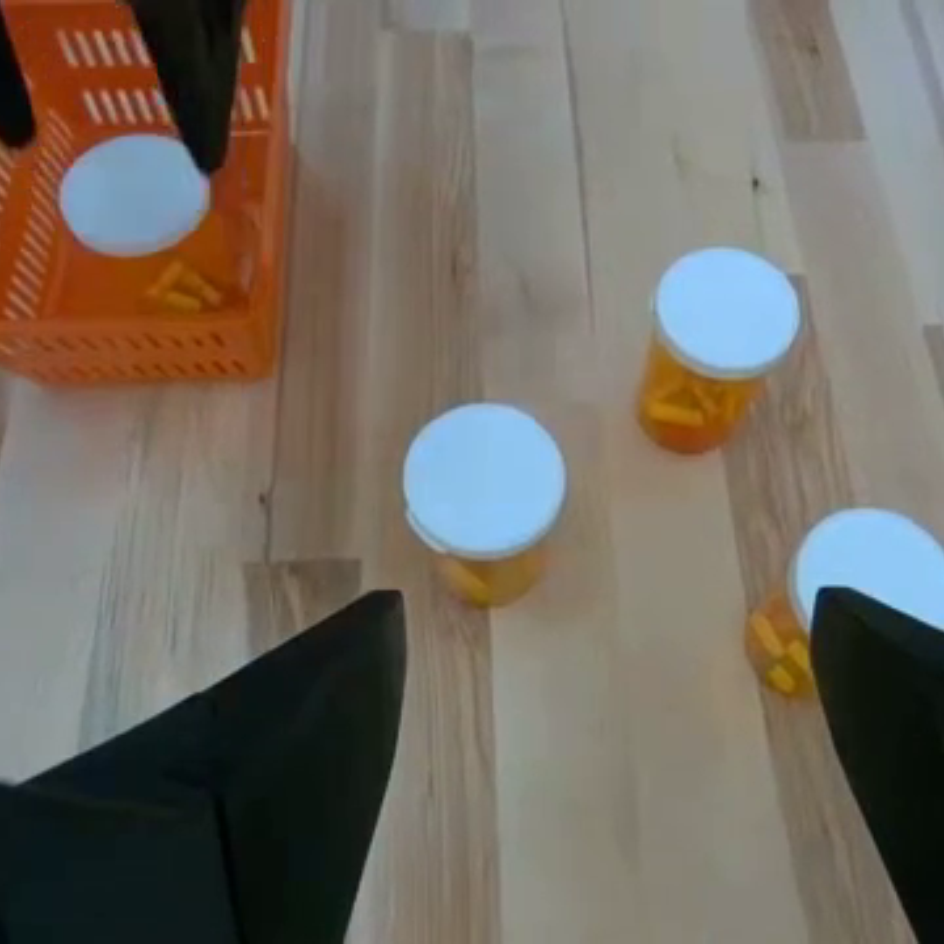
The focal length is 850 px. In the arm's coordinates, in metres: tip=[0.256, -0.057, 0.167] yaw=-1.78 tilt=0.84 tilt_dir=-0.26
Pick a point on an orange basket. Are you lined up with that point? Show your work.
Orange basket: pixel (1, 297)
Spot straight below the gripper: (543, 806)
Offset right in the picture ≈ -0.197 m
Offset up in the picture ≈ 0.165 m
Picture right, in the arm's axes = (cos(yaw), sin(yaw)) = (cos(-1.78), sin(-1.78)) = (-0.208, -0.978)
Picture up, in the arm's axes = (-sin(yaw), cos(yaw)) = (0.978, -0.208)
Move = offset right × picture right + offset up × picture up = -0.197 × (-0.208, -0.978) + 0.165 × (0.978, -0.208) = (0.202, 0.158) m
Goal = tip + move = (0.256, -0.057) + (0.202, 0.158) = (0.458, 0.101) m
Distance to move = √(0.202² + 0.158²) = 0.256 m
Lined up (within 0.02 m)? 0.256 ≥ 0.02, so no
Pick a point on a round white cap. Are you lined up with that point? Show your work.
Round white cap: pixel (730, 313)
Spot straight below the gripper: (543, 806)
Offset right in the picture ≈ 0.053 m
Offset up in the picture ≈ 0.133 m
Picture right, in the arm's axes = (cos(yaw), sin(yaw)) = (cos(-1.78), sin(-1.78)) = (-0.208, -0.978)
Picture up, in the arm's axes = (-sin(yaw), cos(yaw)) = (0.978, -0.208)
Move = offset right × picture right + offset up × picture up = 0.053 × (-0.208, -0.978) + 0.133 × (0.978, -0.208) = (0.119, -0.079) m
Goal = tip + move = (0.256, -0.057) + (0.119, -0.079) = (0.375, -0.136) m
Distance to move = √(0.119² + (-0.079)²) = 0.143 m
Lined up (within 0.02 m)? 0.143 ≥ 0.02, so no
